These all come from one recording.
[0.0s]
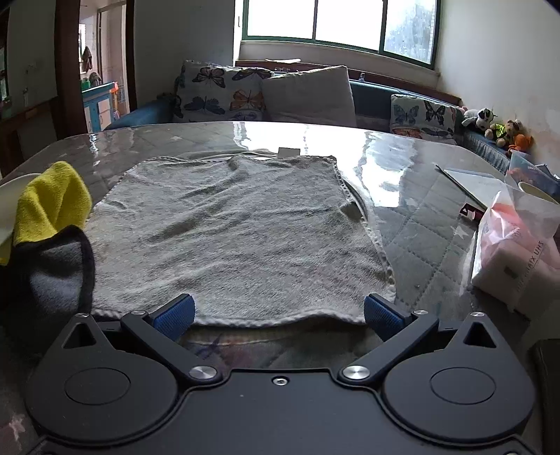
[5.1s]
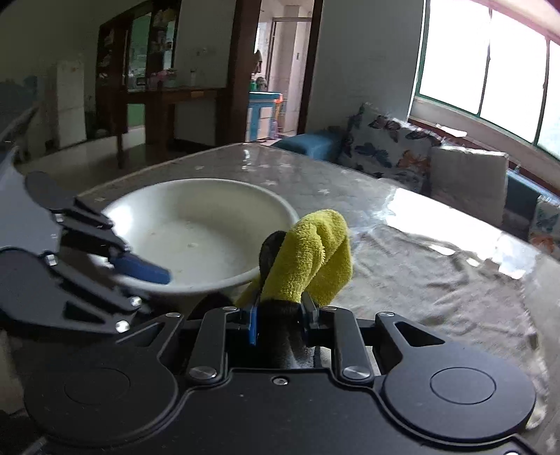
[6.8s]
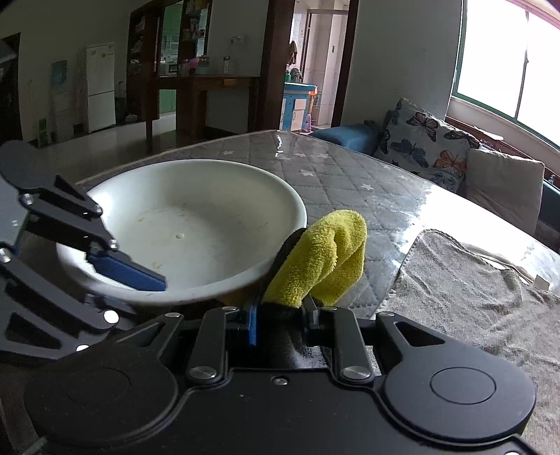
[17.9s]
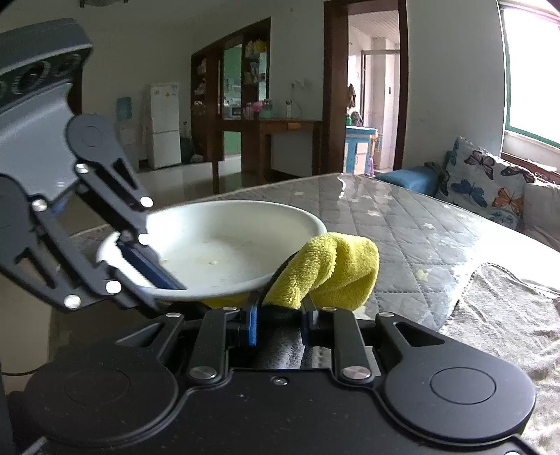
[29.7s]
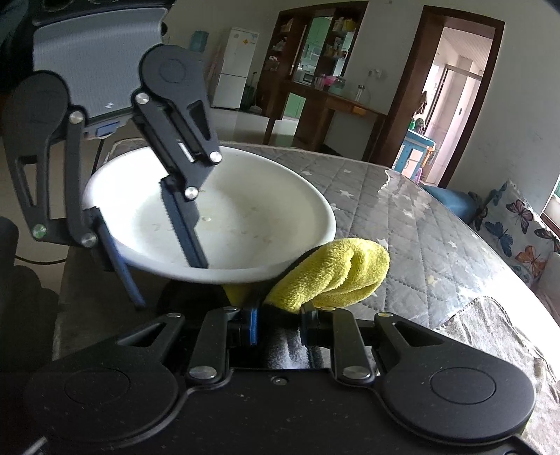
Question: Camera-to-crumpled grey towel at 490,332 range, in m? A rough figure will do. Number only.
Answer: 0.2

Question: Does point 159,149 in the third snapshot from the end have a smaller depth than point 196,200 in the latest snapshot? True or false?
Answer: false

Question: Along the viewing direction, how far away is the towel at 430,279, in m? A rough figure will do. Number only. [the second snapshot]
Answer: 0.3

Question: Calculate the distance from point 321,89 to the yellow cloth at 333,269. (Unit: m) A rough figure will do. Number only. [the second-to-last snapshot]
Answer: 2.5

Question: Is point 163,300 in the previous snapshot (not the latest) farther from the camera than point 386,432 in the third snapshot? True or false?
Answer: true

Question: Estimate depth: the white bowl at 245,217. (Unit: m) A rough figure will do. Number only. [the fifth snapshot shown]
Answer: 0.3

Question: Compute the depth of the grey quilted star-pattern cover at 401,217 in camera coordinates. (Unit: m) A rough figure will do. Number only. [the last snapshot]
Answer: 0.4

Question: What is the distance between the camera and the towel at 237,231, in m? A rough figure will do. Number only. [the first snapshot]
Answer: 0.2

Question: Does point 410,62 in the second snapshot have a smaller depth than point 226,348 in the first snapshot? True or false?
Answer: false

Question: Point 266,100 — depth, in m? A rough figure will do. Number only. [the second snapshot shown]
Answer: 3.1

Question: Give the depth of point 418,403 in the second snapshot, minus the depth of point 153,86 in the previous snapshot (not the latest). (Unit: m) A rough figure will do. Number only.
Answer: -3.2

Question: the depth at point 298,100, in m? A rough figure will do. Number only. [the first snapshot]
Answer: 1.5

